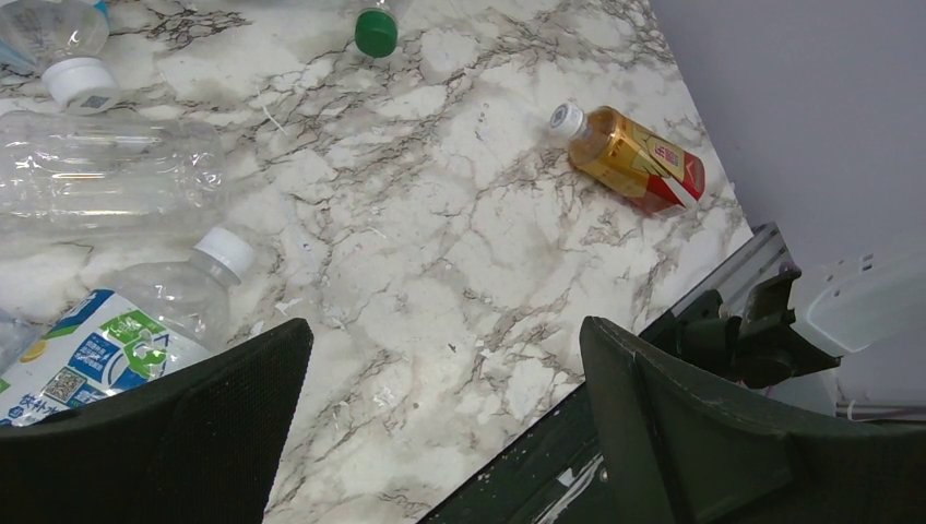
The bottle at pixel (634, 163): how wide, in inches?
About 2.5in across.

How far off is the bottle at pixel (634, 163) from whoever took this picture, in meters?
Somewhere near 0.462m.

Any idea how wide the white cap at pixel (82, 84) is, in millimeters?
About 30mm, judging by the image.

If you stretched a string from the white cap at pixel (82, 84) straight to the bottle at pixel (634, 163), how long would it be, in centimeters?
About 42.5cm apart.

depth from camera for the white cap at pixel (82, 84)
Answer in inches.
It's roughly 9.6in from the lens.

